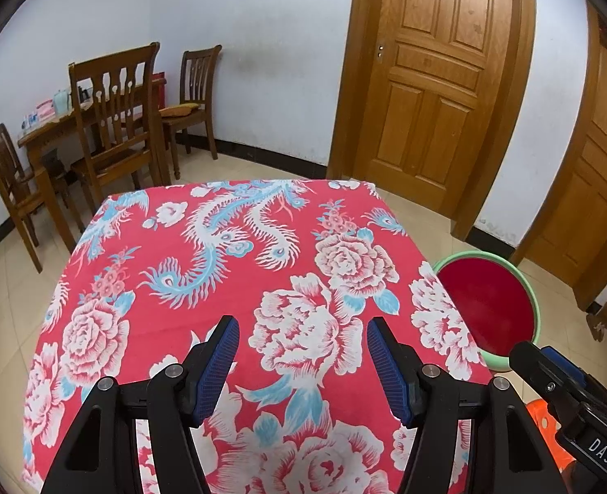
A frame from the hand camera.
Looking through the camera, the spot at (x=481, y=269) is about 42.7 cm away.
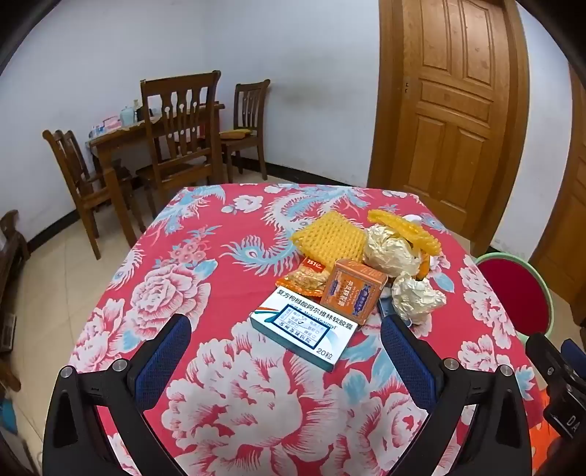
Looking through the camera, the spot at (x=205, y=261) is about 29.2 cm away.
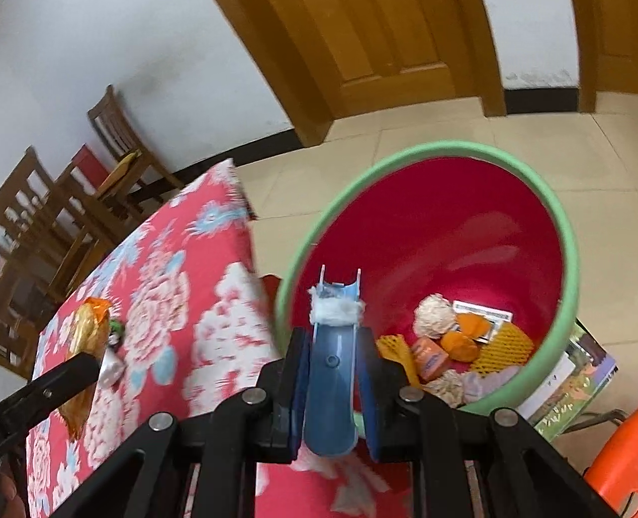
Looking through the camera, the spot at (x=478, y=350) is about 34.4 cm away.
